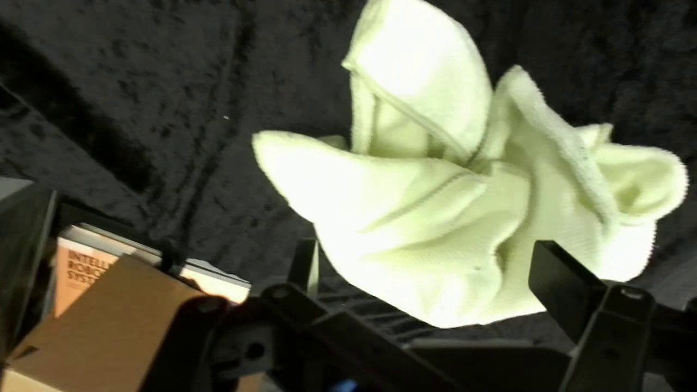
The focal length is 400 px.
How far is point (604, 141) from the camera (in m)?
0.230
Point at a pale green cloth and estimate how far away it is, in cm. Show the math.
Position in the image: (468, 177)
Edges: (387, 301), (528, 74)
Apparent size = sqrt((528 - 387)**2 + (301 - 74)**2) = 267 px
Real size ~ 15.4 cm
Depth = focal length * real size / apparent size = 400 * 15.4 / 267 = 23.1 cm
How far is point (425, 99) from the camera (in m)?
0.216
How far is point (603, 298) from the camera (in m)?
0.114
